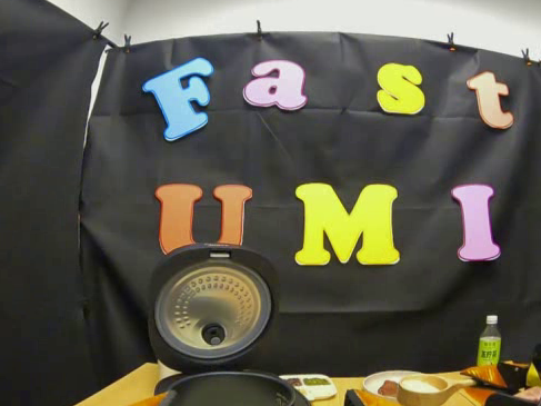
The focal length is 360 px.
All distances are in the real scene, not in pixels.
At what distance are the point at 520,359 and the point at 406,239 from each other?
27.54 inches

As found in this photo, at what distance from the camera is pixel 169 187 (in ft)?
3.918

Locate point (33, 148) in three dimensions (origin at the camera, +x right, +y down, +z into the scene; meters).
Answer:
(-0.736, -0.219, 0.923)

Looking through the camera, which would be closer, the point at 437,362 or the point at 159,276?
the point at 159,276

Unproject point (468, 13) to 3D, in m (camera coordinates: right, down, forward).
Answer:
(1.072, -1.248, 1.482)

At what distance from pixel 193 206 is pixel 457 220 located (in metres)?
0.920

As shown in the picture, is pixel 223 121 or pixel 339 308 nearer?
pixel 339 308

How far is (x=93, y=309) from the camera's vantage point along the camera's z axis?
1.070m

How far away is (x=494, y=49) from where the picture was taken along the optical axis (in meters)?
1.219

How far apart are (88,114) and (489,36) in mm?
1832

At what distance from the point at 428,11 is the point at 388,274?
156.1cm

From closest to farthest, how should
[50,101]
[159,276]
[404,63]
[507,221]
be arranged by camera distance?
[159,276] < [50,101] < [507,221] < [404,63]

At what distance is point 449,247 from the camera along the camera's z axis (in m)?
1.112

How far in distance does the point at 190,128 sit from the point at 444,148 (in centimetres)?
92.1

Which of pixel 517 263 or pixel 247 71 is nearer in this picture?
pixel 517 263

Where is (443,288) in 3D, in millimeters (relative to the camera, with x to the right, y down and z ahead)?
(592, 316, 1071)

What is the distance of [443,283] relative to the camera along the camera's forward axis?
3.550 feet

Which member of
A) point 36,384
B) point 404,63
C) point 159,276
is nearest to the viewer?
point 159,276

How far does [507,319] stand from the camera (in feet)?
3.293

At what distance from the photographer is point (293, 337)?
1090 mm

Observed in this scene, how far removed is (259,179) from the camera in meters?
1.215

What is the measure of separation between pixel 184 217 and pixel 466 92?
3.964 feet

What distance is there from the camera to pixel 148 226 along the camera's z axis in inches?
45.41
